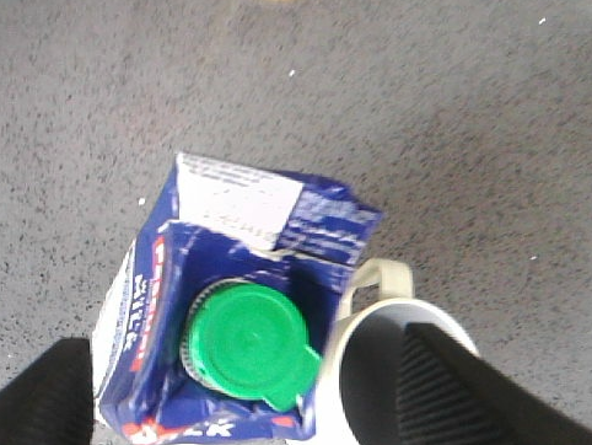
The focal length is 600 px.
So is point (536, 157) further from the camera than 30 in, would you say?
no
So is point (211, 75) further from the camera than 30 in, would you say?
no
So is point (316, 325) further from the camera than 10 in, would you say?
no
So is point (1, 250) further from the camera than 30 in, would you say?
no
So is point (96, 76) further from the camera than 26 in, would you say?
no
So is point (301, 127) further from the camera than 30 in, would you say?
no
